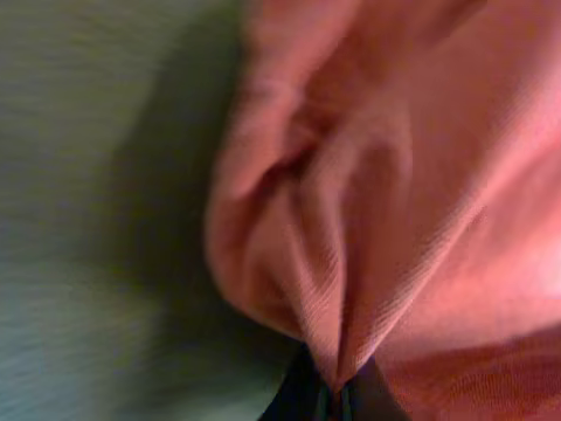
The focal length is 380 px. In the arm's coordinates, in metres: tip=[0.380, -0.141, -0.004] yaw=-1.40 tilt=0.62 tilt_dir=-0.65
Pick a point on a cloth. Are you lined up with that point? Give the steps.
Cloth: at (433, 211)
Where the gripper would land, going straight down: (323, 336)
Gap right in the picture: about 0.030 m
Gap up in the picture: about 0.033 m
Picture right, in the arm's axes = (cos(yaw), sin(yaw)) = (cos(-1.40), sin(-1.40)) = (0.170, -0.985)
Picture up, in the arm's axes = (-sin(yaw), cos(yaw)) = (0.985, 0.170)
Move = gap right * picture right + gap up * picture up = 0.030 * (0.170, -0.985) + 0.033 * (0.985, 0.170) = (0.038, -0.024) m
Goal = tip + move = (0.380, -0.141) + (0.038, -0.024) = (0.418, -0.165) m
Length of the move = sqrt(0.038^2 + (-0.024)^2) = 0.045 m
Lined up (within 0.02 m)? 0.045 >= 0.02, so no
